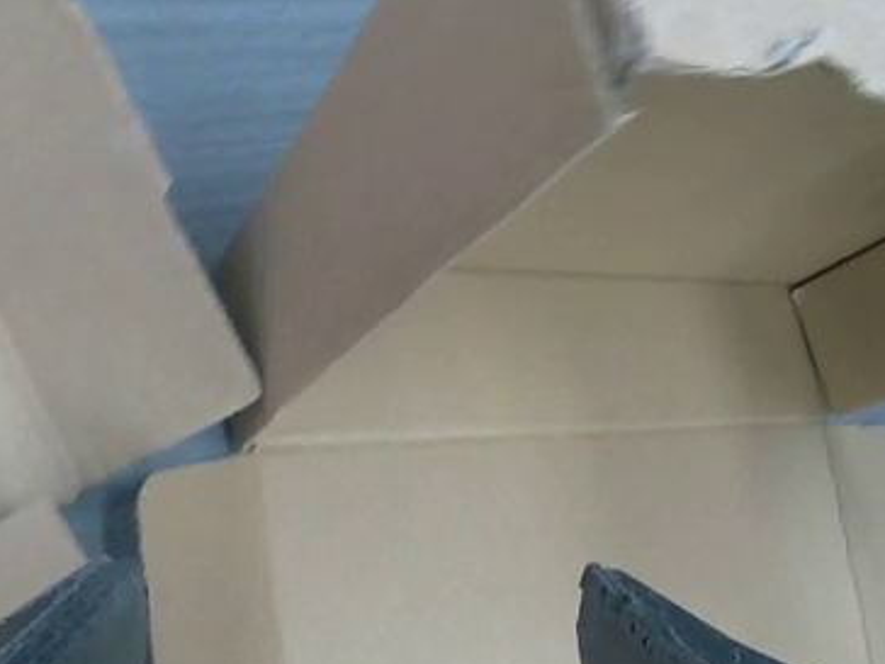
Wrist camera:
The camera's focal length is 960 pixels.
How much space is there between your fingertips and the box at pixel (674, 171), in centimetres? Number only.
18.5
